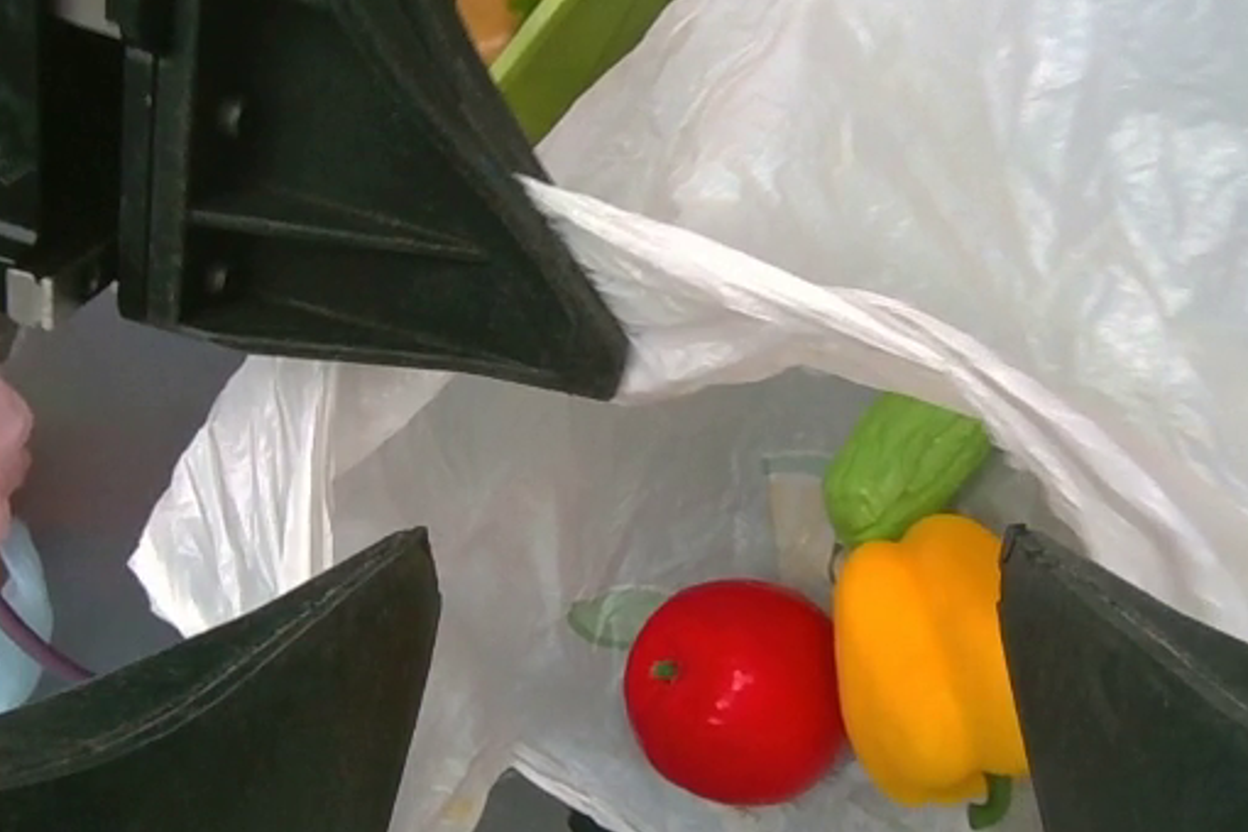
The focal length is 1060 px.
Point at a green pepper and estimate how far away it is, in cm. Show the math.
Location: (901, 458)
Edges: (851, 433), (942, 510)
Size in the image = √((942 - 851)² + (510 - 433)²) = 119 px
Actual size ≈ 4.0 cm
Distance from the camera = focal length · actual size / size in the image = 1060 · 4.0 / 119 = 35.6 cm
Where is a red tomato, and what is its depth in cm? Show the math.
Location: (735, 686)
Edges: (718, 580), (744, 806)
Size in the image = √((744 - 718)² + (806 - 580)²) = 227 px
Actual size ≈ 7.5 cm
Distance from the camera = focal length · actual size / size in the image = 1060 · 7.5 / 227 = 35.0 cm
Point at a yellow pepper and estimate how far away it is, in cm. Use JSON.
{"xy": [926, 657], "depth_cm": 31.3}
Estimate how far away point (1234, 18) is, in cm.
26.2
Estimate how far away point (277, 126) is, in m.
0.174
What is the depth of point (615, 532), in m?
0.396
